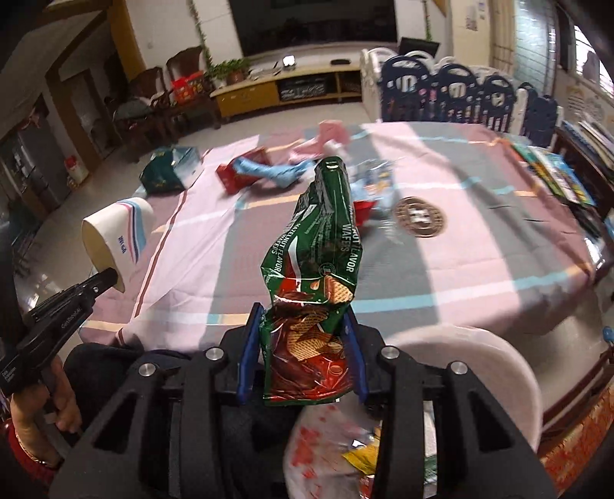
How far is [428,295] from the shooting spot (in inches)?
9.63

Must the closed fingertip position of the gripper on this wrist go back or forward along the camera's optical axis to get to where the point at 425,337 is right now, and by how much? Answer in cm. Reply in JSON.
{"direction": "forward", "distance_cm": 7.8}

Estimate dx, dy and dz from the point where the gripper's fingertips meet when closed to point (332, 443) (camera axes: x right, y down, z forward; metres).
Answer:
(0.030, 0.176, 0.062)

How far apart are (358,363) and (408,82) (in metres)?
1.620

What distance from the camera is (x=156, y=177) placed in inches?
18.34

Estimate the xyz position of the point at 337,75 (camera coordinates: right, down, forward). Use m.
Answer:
(0.312, -1.640, 1.779)

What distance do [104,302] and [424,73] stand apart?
177.9cm

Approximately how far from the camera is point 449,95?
1094 millimetres

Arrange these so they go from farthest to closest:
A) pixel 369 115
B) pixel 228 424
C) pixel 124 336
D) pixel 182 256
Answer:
pixel 369 115
pixel 182 256
pixel 124 336
pixel 228 424

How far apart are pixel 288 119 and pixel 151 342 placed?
2110 mm

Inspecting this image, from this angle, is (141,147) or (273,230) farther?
(141,147)

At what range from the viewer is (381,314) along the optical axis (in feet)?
0.798

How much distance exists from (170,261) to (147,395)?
342 millimetres

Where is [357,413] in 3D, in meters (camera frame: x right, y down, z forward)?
(0.059, 0.181, 0.209)

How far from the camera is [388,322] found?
0.773 feet

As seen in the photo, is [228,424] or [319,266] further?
[228,424]

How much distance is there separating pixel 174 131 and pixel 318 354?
2819mm

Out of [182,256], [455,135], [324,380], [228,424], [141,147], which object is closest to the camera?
[324,380]

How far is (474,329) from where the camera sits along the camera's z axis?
0.195 m

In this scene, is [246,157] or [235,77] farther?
[235,77]

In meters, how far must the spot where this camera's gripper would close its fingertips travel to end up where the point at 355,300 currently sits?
0.142

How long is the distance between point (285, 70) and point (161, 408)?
2.586 meters

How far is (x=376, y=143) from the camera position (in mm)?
472

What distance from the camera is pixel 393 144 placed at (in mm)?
457

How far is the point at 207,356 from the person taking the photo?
0.075m

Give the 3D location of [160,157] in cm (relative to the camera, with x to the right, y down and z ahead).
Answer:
(-33.9, -21.8, 45.5)

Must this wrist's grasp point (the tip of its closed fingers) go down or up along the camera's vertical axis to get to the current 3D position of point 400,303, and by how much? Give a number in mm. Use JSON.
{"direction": "down", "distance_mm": 24}
